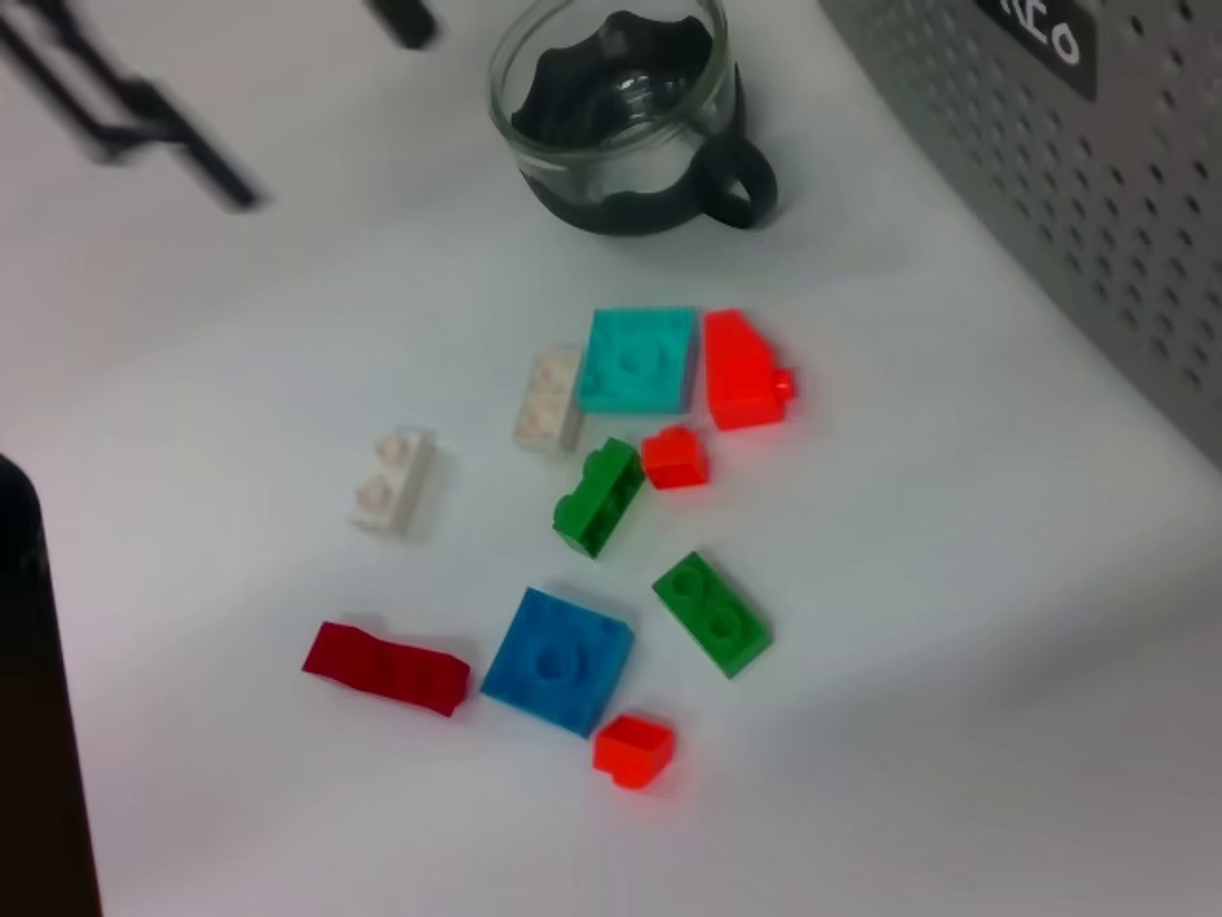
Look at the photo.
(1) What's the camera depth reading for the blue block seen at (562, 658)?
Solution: around 306 millimeters
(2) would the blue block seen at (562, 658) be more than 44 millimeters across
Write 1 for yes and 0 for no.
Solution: 0
